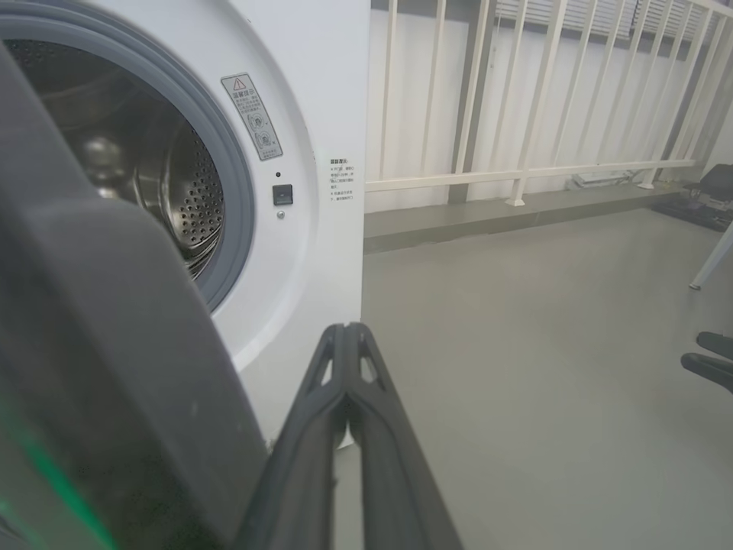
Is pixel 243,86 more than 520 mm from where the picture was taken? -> nope
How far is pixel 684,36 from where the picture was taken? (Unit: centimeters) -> 140.9 cm
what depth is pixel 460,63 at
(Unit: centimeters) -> 125.1 cm
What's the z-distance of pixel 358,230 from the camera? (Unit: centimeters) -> 44.5 cm
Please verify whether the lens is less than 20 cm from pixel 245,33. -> nope
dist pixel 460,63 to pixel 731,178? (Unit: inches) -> 60.0 in
